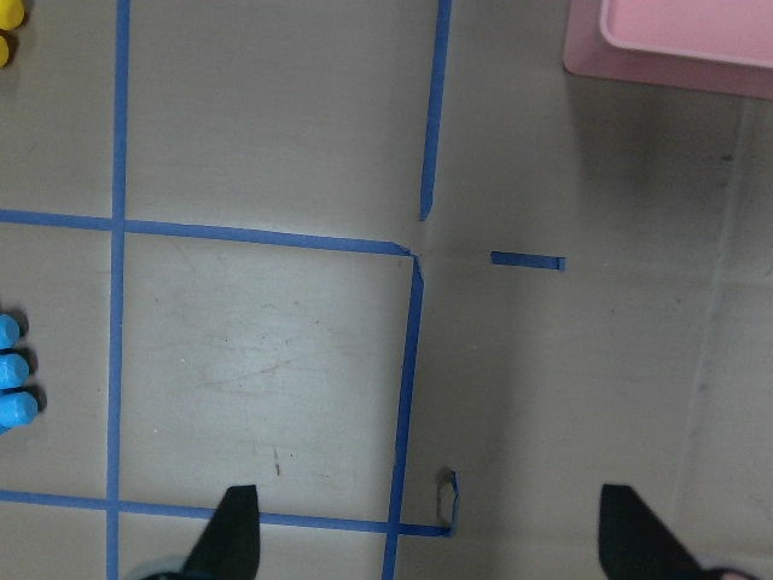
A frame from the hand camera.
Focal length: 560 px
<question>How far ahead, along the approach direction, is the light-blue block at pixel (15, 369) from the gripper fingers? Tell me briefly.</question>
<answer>27.1 cm or so.</answer>
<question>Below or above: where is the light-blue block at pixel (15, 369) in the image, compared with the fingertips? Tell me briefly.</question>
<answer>In the image, the light-blue block at pixel (15, 369) is above the fingertips.</answer>
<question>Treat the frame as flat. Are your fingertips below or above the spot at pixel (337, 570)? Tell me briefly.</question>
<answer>The fingertips appear above the spot at pixel (337, 570) in the frame.</answer>
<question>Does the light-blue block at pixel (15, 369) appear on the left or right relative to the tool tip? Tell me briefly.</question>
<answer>Left!</answer>
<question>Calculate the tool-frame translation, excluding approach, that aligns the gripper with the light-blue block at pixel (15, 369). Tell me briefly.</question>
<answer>Move 30.7 cm to the left and 3.4 cm down.</answer>
